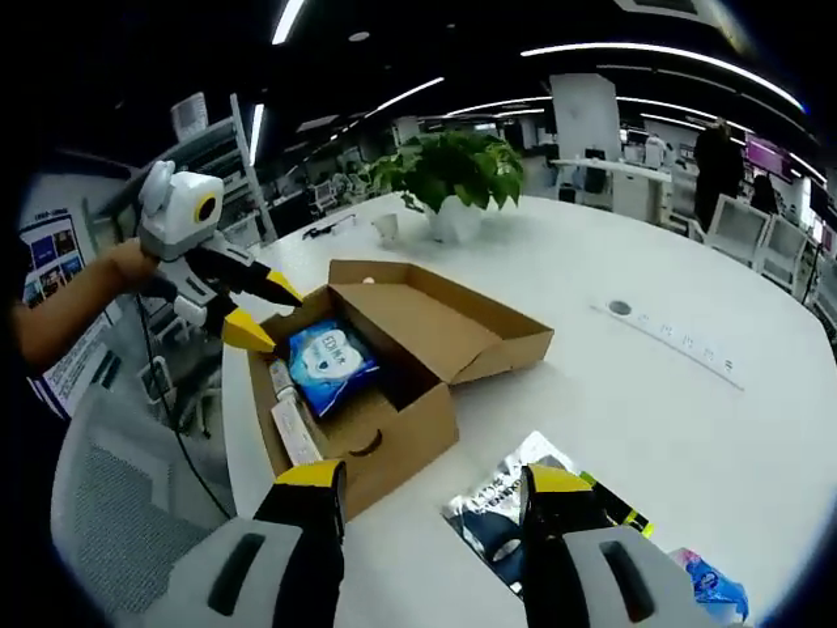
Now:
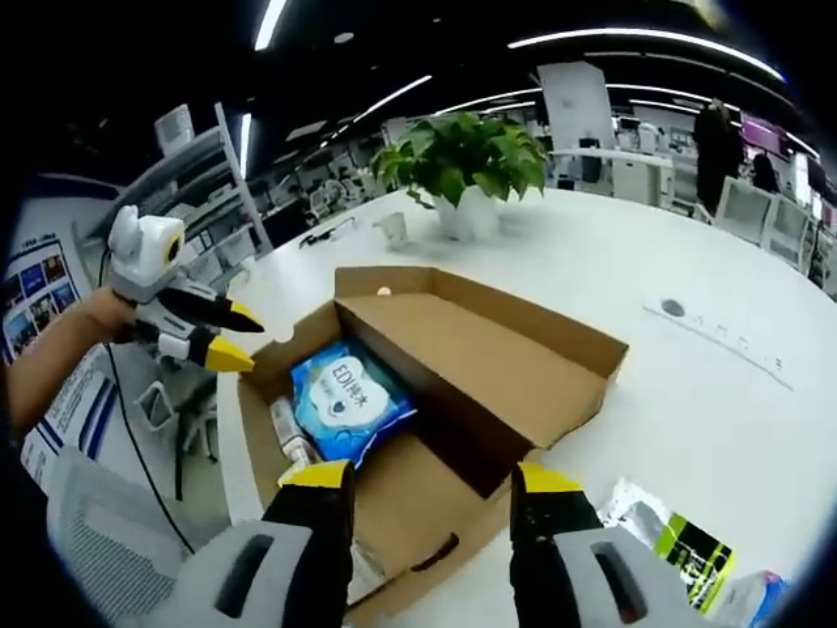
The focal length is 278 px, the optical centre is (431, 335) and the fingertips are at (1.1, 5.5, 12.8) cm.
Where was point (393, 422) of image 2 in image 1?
[360, 374]
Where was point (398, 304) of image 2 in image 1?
[378, 291]
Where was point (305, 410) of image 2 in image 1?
[297, 367]
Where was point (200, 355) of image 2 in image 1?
[216, 325]
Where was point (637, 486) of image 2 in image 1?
[549, 442]
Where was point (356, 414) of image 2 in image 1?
[335, 370]
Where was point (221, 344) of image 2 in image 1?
[238, 317]
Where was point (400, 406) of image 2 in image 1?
[368, 364]
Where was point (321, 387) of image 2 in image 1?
[312, 351]
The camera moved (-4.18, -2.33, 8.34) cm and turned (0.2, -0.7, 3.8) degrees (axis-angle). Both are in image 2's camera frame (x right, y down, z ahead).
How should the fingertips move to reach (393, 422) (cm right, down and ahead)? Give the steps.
Same point in image 1: (360, 374)
Lens distortion: small
Without the rotation = (360, 374) rotated by (-0.2, 0.7, -3.8) degrees = (366, 379)
Parallax in y = 379 − 422 = -43 px
Pixels from centre = 379 − 335 = 44 px
Depth = (focal length × move down − pixels from centre × move ahead) / parallax = (278 × (-2.33) − 44 × 8.34) / (-43) = (-647.74 − 366.96) / (-43) = -1014.7 / (-43) = 23.6 cm
Right of the camera ≈ -3.4 cm
Down from the camera ≈ 7.7 cm
From the fingertips = (right, down, depth) − fingertips = (-3.4, 7.7, 23.6) − (1.1, 5.5, 12.8) = (-4.5, 2.2, 10.8) cm
Between the fingers? no
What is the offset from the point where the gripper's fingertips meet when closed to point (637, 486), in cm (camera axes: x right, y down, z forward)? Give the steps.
Same point in image 1: (549, 442)
Lens distortion: too large to triangulate
Depth ≈ 15.2 cm
Right of the camera ≈ 16.6 cm
Down from the camera ≈ 12.1 cm
From the fingertips = (right, down, depth) − fingertips = (16.6, 12.1, 15.2) − (1.1, 5.5, 12.8) = (15.5, 6.6, 2.4) cm
Between the fingers? no
